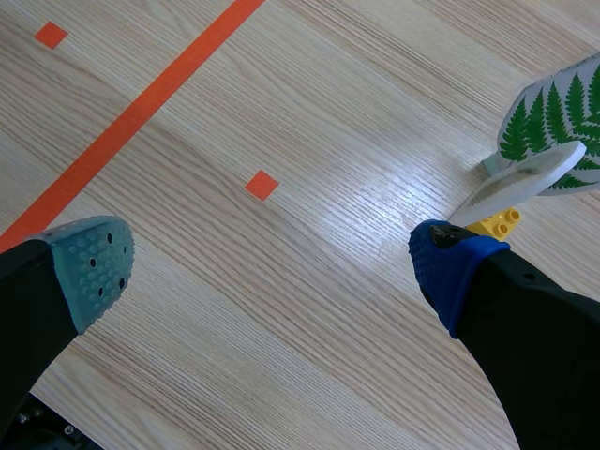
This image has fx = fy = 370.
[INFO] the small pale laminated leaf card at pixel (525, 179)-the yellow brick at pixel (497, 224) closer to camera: small pale laminated leaf card
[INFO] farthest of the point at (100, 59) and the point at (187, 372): point at (100, 59)
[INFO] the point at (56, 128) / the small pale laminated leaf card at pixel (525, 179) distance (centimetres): 34
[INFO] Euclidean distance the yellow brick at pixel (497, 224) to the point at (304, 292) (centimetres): 16
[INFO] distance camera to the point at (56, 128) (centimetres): 28
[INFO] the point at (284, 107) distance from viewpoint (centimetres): 31
